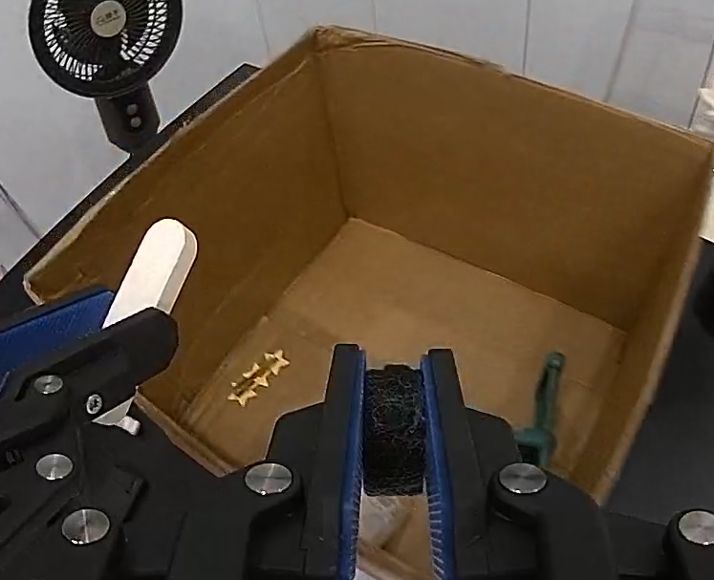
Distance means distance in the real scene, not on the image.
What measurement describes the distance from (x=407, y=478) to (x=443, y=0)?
138.8 cm

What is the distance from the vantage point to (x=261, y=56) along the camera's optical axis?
1.781 meters

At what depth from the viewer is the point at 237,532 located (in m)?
0.072

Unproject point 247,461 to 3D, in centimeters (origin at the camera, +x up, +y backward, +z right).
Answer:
(-13.2, -43.1, -8.3)

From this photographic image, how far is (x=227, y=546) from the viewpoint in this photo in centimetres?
6.9

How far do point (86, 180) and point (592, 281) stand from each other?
140.3 centimetres

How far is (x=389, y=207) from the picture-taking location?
51.6 cm

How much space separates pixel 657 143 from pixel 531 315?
204 mm

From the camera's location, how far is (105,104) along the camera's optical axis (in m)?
0.836

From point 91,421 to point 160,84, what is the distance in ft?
5.244

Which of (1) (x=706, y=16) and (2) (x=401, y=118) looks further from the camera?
(1) (x=706, y=16)

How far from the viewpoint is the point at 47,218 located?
1.390 metres

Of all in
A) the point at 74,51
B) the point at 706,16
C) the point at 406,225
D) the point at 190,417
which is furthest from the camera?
the point at 706,16

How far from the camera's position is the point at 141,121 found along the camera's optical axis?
0.879 meters

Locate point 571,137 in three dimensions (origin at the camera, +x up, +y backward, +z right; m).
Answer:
(0.093, -0.341, 0.134)

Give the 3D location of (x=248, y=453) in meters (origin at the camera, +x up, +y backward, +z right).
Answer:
(-0.127, -0.436, -0.084)

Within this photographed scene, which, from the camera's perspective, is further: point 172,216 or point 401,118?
point 401,118

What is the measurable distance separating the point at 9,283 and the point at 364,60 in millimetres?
468

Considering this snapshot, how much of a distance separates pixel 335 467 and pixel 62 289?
0.281m

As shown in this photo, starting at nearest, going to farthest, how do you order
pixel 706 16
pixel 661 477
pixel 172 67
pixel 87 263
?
1. pixel 87 263
2. pixel 661 477
3. pixel 706 16
4. pixel 172 67

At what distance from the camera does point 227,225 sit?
0.424 metres

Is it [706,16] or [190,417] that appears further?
[706,16]

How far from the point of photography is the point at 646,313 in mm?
367
